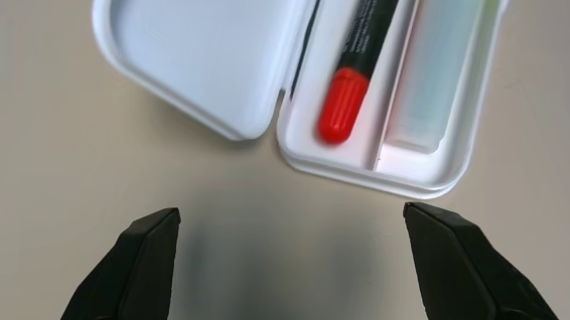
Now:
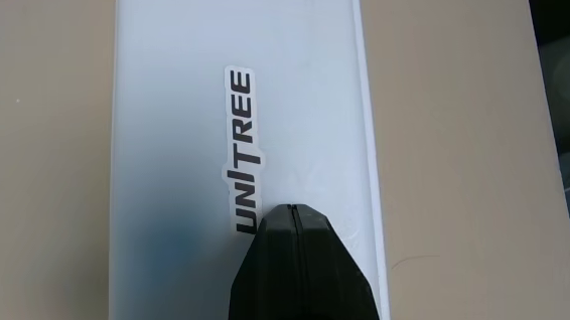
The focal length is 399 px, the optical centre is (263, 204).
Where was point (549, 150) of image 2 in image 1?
out of view
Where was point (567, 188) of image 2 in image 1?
out of view
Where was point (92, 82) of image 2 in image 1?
out of view
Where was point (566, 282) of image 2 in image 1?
out of view
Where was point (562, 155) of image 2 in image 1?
out of view
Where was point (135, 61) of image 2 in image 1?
out of view
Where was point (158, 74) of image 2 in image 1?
out of view
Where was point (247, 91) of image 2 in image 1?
out of view
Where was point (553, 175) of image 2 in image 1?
out of view
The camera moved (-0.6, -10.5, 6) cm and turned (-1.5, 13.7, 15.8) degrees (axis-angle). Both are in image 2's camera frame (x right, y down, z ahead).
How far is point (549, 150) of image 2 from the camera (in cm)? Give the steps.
Same point in image 1: out of view, so can't triangulate
Depth by eye ≈ 15.8 cm
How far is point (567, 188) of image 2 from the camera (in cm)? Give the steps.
Same point in image 1: out of view, so can't triangulate
Depth by eye ≈ 15.7 cm
